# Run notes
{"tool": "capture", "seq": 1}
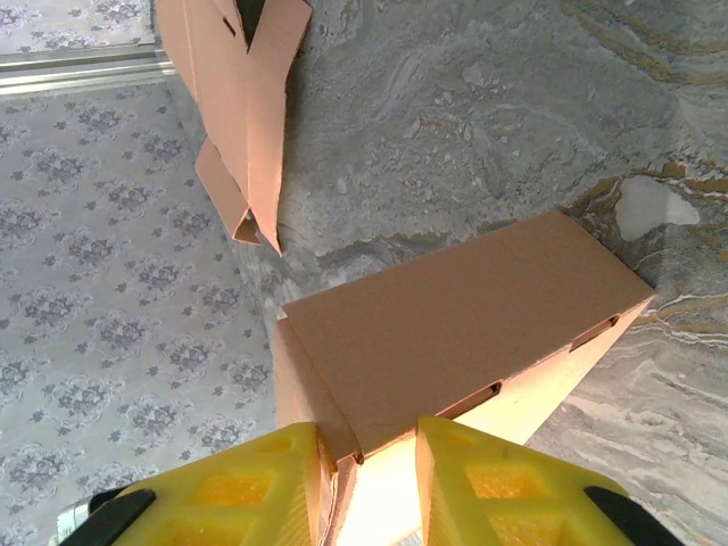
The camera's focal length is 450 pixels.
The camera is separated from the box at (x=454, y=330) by 10.6 centimeters.
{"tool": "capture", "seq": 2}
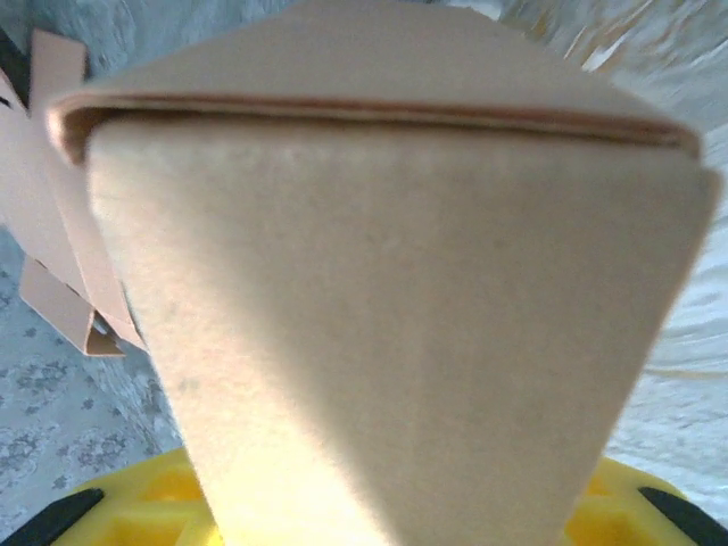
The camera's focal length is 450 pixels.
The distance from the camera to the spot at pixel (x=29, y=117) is 24.0 centimeters.
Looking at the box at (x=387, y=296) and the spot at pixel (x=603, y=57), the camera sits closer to the box at (x=387, y=296).
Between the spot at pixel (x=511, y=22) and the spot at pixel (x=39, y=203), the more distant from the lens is the spot at pixel (x=39, y=203).
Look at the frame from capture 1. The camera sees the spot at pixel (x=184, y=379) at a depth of 58.2 centimeters.
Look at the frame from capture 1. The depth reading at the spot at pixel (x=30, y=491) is 49.7 centimeters.
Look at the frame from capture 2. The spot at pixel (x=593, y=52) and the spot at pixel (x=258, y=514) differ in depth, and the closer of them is the spot at pixel (x=258, y=514).
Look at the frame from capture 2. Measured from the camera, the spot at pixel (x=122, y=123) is 4.0 centimeters away.
